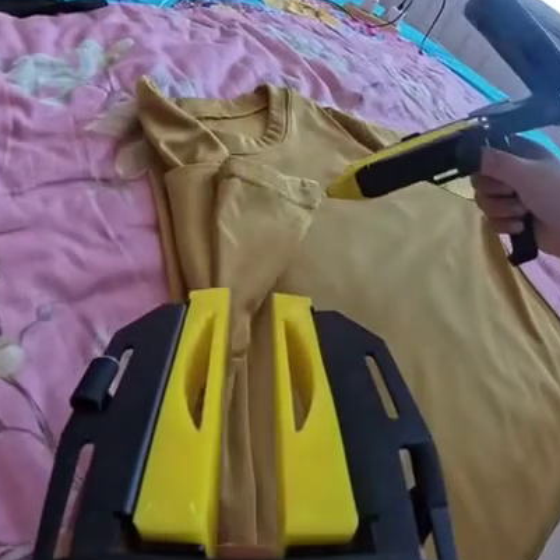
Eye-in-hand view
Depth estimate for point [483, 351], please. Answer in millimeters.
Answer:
360 mm, roughly.
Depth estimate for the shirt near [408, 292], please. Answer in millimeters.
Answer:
364 mm, roughly.
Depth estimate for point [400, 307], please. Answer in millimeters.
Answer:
347 mm, roughly.
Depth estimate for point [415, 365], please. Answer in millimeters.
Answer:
314 mm, roughly.
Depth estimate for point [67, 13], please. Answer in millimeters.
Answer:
473 mm, roughly.
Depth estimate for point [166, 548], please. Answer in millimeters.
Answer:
57 mm, roughly.
